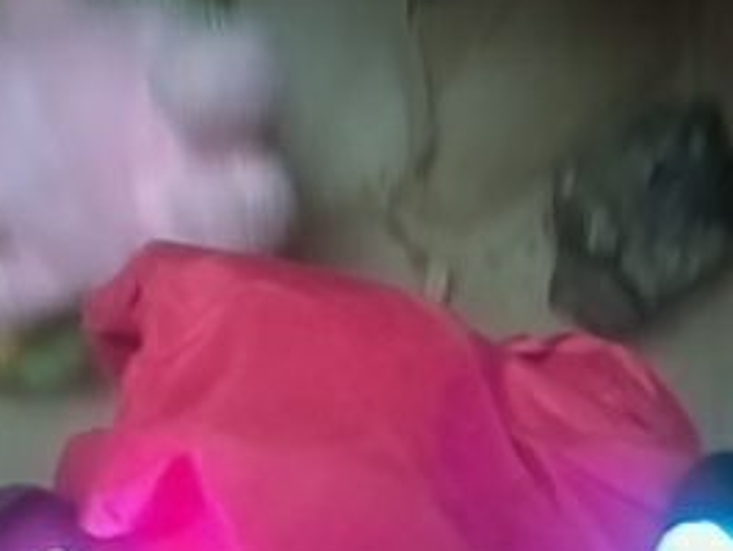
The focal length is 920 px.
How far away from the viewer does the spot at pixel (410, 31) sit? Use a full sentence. The depth of the spot at pixel (410, 31) is 160 mm.
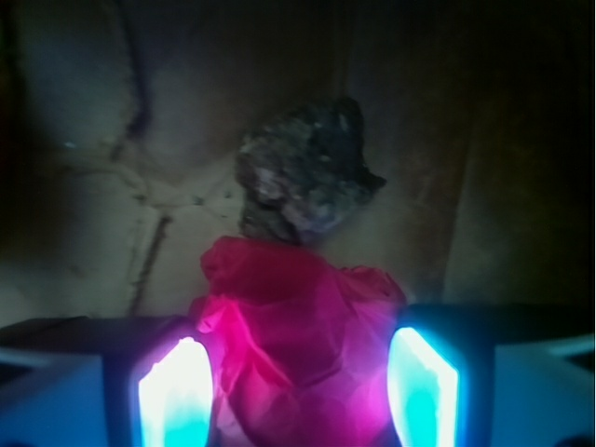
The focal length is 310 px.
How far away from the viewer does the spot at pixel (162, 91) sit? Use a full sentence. The depth of the spot at pixel (162, 91) is 86 mm.
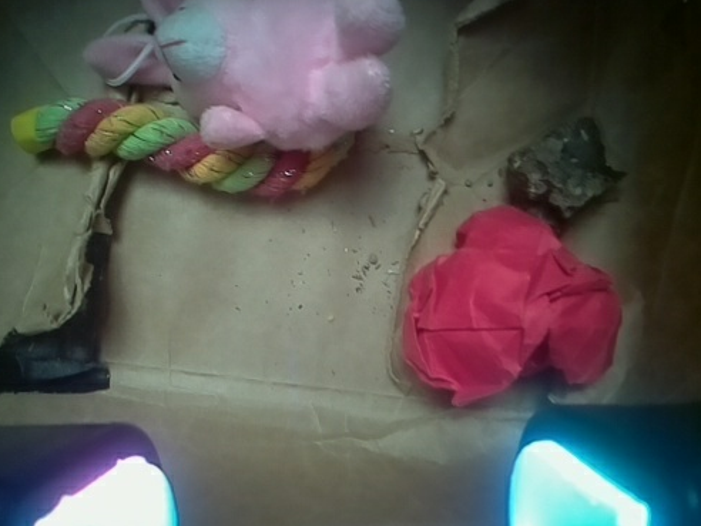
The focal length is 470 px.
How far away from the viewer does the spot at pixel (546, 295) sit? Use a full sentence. The depth of the spot at pixel (546, 295) is 119 mm.
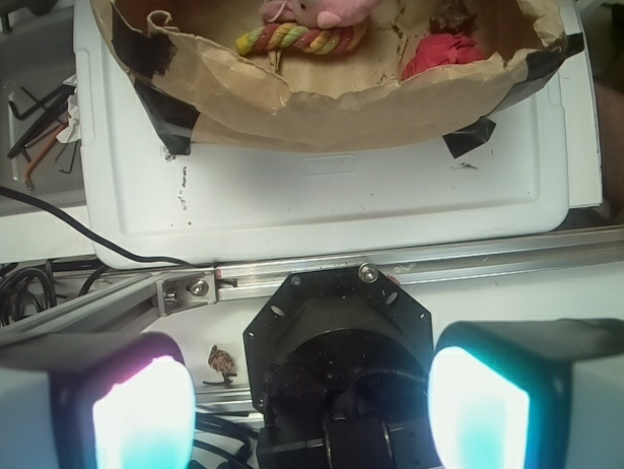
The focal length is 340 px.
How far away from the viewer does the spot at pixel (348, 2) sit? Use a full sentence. The depth of the spot at pixel (348, 2) is 231 mm.
